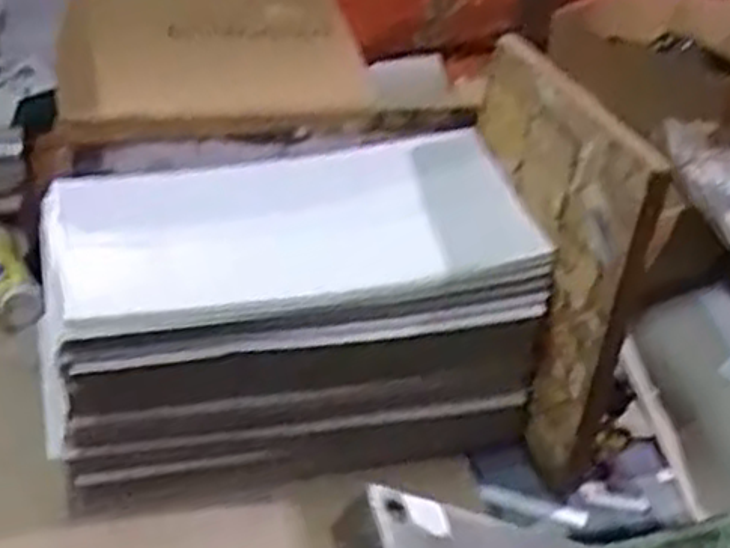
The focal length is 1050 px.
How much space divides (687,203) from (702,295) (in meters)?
0.099

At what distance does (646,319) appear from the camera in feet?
3.383

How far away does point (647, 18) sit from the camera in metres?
1.469

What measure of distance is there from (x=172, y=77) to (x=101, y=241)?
33.7 centimetres

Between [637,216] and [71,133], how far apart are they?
467 millimetres

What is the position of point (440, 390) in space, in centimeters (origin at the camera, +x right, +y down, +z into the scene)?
(5.8, 9.1, 81.7)

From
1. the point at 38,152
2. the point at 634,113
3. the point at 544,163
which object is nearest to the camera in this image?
the point at 544,163

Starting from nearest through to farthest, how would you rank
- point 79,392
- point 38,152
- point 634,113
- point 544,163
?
point 79,392
point 544,163
point 38,152
point 634,113

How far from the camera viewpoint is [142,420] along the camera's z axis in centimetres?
76.3

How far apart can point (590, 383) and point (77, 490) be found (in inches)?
15.22

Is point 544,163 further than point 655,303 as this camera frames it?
No

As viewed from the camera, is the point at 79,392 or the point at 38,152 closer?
the point at 79,392

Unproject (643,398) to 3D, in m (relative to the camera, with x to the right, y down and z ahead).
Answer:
(0.241, 0.107, 0.911)

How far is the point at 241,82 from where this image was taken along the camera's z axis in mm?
1099

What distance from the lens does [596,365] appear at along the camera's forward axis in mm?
766

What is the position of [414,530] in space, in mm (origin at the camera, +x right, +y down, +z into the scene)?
(24, 124, 509)

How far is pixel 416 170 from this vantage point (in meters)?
0.858

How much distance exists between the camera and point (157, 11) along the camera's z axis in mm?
1015

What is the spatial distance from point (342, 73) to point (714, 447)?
53.5cm

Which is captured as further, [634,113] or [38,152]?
[634,113]

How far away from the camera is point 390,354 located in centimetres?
79.3

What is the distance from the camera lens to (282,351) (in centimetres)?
76.4

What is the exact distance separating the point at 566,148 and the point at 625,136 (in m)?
0.083
